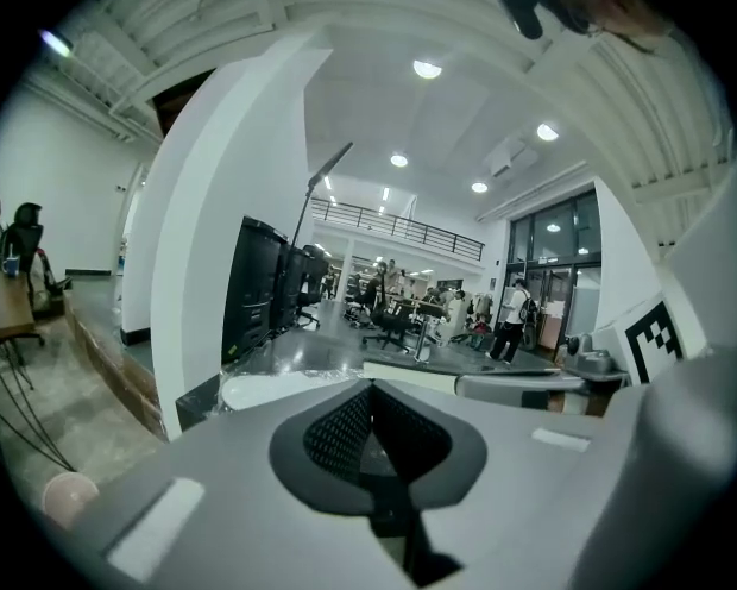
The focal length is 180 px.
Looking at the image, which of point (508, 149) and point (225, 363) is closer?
point (225, 363)

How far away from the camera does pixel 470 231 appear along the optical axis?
6231 mm

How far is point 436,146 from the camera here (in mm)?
4098

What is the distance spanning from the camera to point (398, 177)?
221.35 inches

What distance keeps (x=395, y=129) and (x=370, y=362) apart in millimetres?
5937

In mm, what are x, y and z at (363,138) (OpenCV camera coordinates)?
(-172, -4782, 4417)

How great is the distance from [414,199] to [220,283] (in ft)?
23.013

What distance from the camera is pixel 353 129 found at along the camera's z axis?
4.128 meters

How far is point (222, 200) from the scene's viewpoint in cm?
49.8

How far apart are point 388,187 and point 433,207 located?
185.5cm

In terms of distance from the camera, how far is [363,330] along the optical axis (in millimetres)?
3078

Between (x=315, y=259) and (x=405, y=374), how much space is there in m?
2.132

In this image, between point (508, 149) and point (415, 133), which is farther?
point (415, 133)

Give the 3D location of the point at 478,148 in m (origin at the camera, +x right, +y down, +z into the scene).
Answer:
(3.019, -4.029, 3.596)

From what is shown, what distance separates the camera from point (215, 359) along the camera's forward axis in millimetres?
629

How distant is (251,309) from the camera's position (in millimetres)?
1075

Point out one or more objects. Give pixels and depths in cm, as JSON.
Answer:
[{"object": "bag", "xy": [281, 388], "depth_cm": 25.6}]

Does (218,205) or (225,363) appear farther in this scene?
(225,363)
